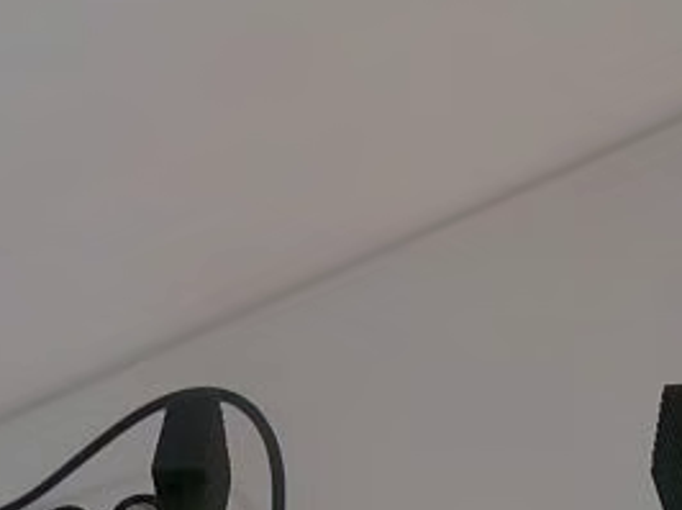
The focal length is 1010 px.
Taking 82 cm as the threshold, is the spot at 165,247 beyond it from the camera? no
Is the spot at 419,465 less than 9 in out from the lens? no
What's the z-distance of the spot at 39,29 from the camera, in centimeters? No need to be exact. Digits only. 47
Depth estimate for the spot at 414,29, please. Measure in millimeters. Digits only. 565
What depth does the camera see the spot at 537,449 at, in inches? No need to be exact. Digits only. 17
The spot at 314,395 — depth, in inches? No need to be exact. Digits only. 20
